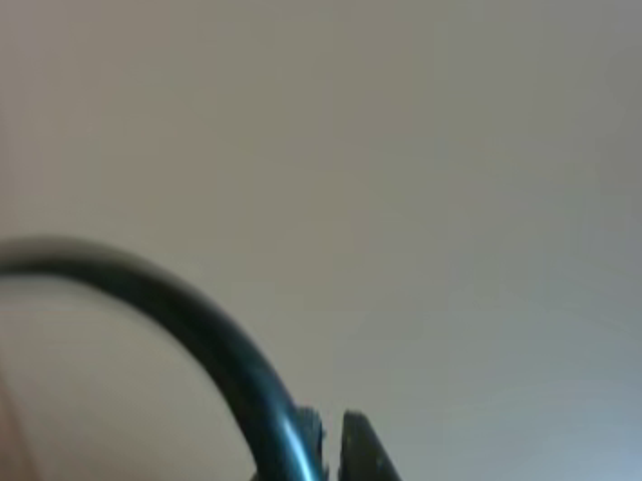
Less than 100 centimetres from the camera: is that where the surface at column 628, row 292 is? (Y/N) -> Y.
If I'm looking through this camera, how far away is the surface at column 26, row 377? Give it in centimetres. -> 70.0
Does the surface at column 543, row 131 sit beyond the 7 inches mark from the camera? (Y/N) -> Y.
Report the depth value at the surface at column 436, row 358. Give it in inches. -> 21.1
